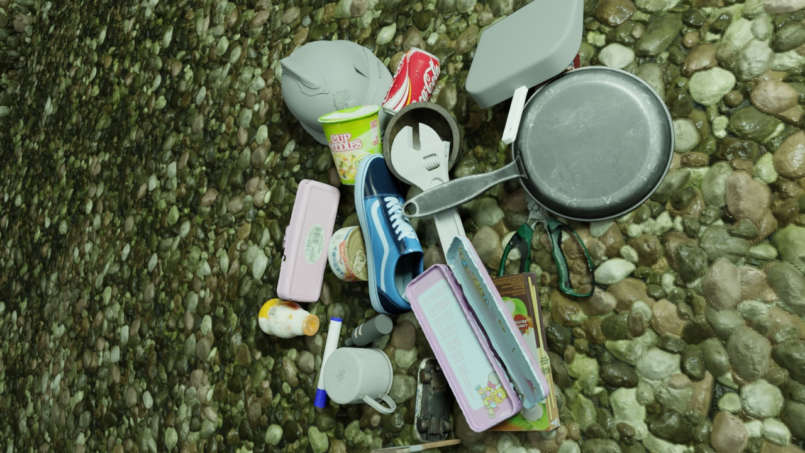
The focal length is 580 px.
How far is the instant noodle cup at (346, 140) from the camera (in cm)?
90.6
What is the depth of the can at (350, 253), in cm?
88.8
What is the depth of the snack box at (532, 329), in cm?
72.7
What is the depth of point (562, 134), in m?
0.70
